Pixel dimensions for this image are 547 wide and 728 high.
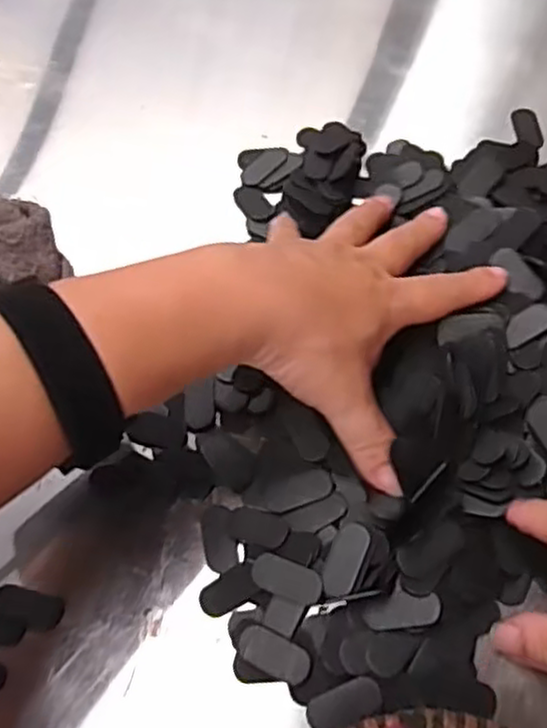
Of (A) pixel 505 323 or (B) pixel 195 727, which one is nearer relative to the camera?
(A) pixel 505 323

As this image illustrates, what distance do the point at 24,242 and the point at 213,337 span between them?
0.16m

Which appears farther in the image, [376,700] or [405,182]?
[405,182]

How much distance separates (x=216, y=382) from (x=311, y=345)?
0.307ft

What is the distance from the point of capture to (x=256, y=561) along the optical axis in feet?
1.10

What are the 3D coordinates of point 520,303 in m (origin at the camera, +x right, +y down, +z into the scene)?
(0.130, -0.032, 0.385)

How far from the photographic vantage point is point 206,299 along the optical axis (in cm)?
28.6

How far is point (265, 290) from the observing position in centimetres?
30.0

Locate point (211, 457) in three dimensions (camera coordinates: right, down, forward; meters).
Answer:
(-0.031, 0.048, 0.372)

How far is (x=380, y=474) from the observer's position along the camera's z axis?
0.34 metres

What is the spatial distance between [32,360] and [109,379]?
1.11 inches

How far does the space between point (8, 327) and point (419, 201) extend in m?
0.26

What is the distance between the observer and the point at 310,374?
31.9 cm

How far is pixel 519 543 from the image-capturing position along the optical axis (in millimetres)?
334

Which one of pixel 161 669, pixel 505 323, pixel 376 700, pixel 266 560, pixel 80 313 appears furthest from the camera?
pixel 161 669

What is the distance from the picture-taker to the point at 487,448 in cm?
34.4

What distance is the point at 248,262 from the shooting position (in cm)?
30.4

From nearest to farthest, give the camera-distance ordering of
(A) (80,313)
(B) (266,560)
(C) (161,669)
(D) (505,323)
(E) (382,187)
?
(A) (80,313) → (B) (266,560) → (D) (505,323) → (E) (382,187) → (C) (161,669)

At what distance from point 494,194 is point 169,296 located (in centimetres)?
23.1

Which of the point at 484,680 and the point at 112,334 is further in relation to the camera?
the point at 484,680

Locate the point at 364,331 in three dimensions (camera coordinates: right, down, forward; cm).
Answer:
(4.1, -1.5, 32.9)

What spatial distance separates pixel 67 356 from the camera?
0.844 ft

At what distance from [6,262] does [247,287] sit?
0.16 metres
